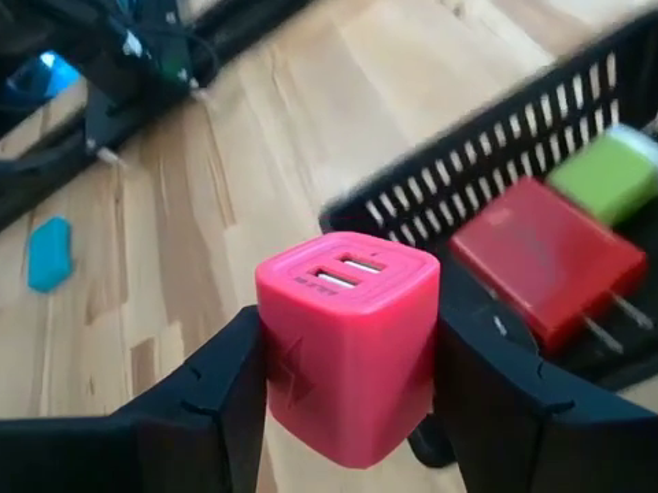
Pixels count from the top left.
Say how much deeper the red plug block at (542, 260) sits than the pink-red charger block at (346, 336). [inches]
Answer:
3.5 inches
nearer the camera? the surface at (609, 285) or the surface at (108, 185)
Answer:
the surface at (609, 285)
Along the viewing direction, how far away is the surface at (357, 86) in inches?
Answer:
12.1 inches
Depth check: is the surface at (495, 119) in front of the surface at (531, 334) from the camera's point of view?
Answer:
nope
